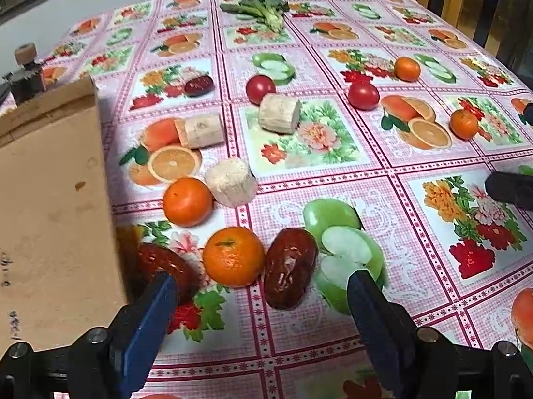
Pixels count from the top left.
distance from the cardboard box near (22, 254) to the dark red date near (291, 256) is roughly 20.6 cm
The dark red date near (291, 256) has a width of 2.6 cm.
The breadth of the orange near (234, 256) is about 3.4 cm.
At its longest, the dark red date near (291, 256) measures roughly 4.7 cm.
